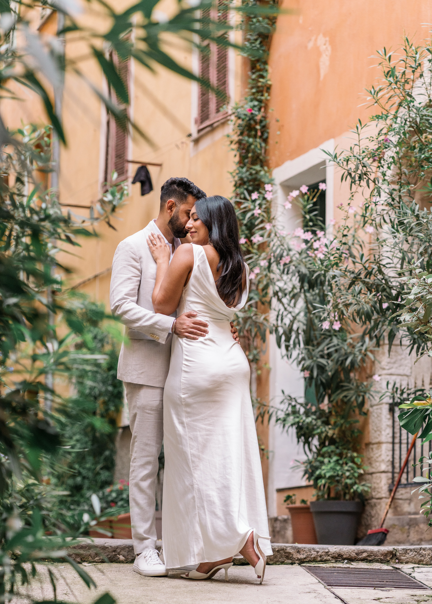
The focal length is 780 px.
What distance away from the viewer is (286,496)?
6852mm

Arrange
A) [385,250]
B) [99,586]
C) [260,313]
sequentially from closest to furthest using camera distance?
[99,586] → [385,250] → [260,313]

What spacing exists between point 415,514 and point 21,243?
4.92m

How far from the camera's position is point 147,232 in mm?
4117

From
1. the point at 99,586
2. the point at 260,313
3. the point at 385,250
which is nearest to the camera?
the point at 99,586

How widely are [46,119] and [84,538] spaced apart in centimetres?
101

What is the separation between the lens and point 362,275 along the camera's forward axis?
18.9ft

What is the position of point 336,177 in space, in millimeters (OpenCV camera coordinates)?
(1047, -1085, 6746)

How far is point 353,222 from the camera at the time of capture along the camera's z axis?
627 cm

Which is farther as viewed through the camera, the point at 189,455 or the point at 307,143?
the point at 307,143

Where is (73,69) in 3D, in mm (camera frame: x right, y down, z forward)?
(-190, -311, 1037)

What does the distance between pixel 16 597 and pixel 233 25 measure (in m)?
2.34

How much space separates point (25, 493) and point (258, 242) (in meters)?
5.15

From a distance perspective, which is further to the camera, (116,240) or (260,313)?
(116,240)

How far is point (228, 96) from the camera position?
1151 millimetres

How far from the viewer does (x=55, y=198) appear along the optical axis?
385 centimetres

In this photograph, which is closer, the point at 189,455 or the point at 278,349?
the point at 189,455

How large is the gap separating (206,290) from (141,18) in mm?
2584

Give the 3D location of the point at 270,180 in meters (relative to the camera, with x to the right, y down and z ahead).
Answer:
(0.53, -1.19, 7.61)

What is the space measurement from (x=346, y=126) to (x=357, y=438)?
8.78 feet

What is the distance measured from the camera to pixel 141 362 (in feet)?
12.7

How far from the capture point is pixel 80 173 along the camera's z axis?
12953 millimetres

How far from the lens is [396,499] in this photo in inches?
230
